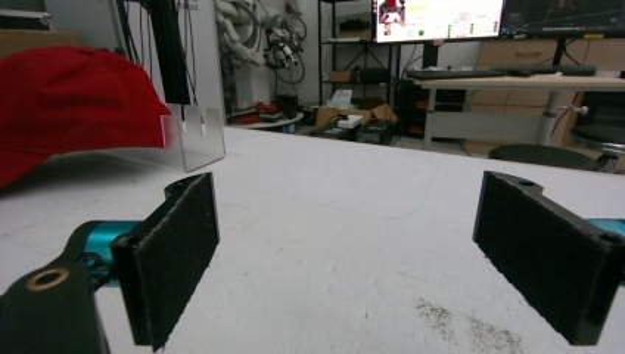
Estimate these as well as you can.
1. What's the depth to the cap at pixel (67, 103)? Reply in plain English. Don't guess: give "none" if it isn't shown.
It's roughly 32.4 centimeters from the lens.
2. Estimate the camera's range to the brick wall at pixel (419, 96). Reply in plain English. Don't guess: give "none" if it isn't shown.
none
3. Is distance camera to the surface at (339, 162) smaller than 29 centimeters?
No
